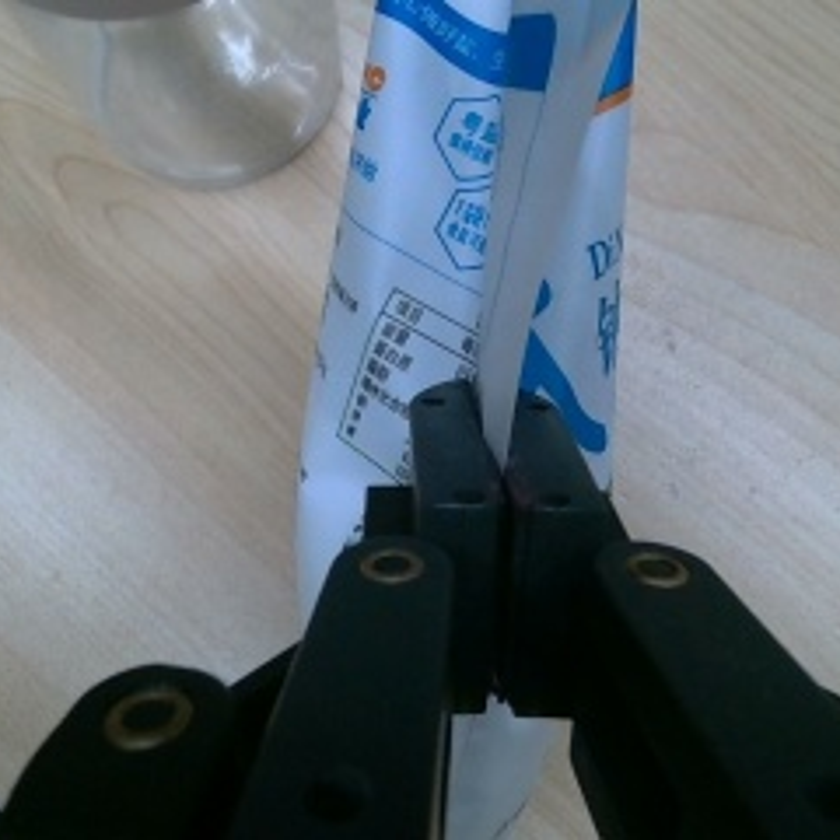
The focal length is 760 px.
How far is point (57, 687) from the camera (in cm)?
20.1
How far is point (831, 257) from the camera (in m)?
0.224
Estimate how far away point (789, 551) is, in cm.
21.0
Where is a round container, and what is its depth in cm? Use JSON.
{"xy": [201, 78], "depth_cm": 17.6}
